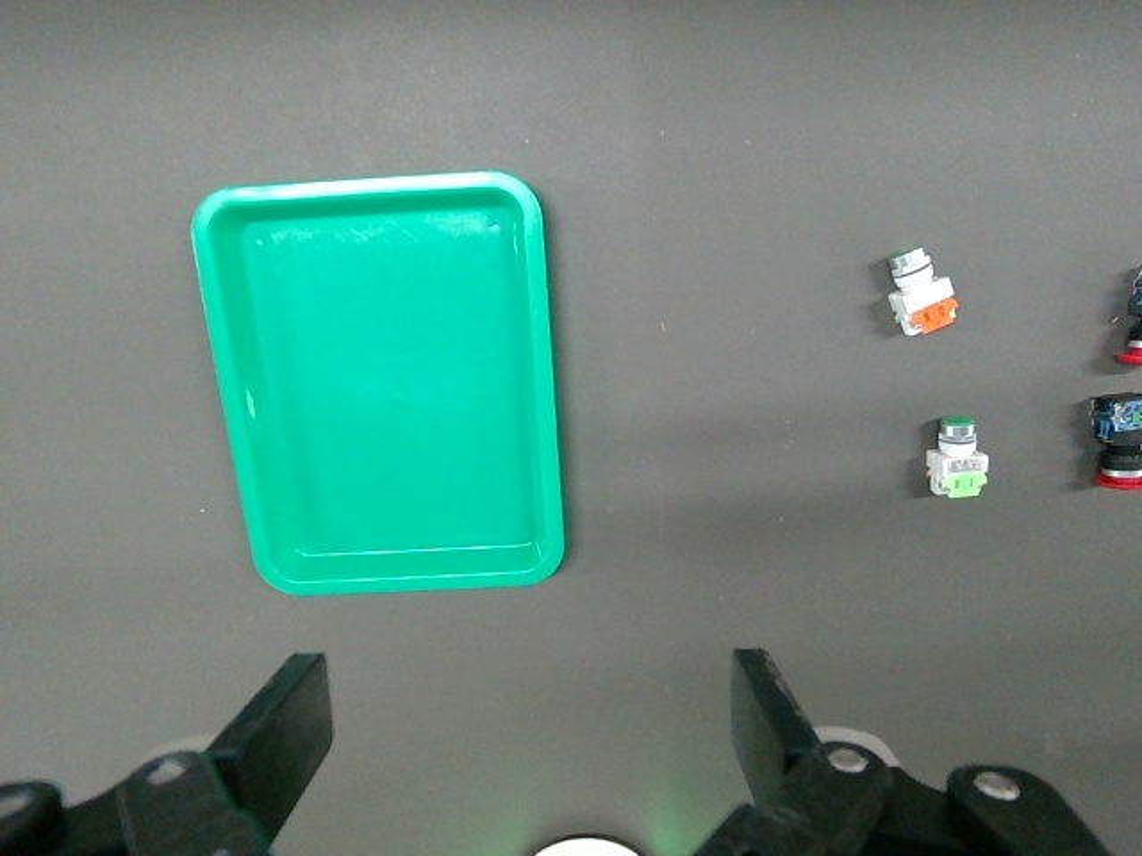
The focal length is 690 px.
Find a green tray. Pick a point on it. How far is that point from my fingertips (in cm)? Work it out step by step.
Where the fingertips would meet: at (533, 696), depth ~ 16.4 cm
Green tray: at (379, 321), depth ~ 55.3 cm
Ahead = object depth - fingertip depth = 55.3 - 16.4 = 38.9 cm
Right of the fingertips ~ -14.7 cm
Down from the fingertips ~ -15.3 cm
Straight-line distance = sqrt(ahead**2 + right**2 + down**2) = sqrt(38.9**2 + (-14.7)**2 + (-15.3)**2) = 44.3 cm
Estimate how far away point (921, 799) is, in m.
0.10
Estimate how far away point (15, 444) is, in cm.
58.4
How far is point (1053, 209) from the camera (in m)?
0.53
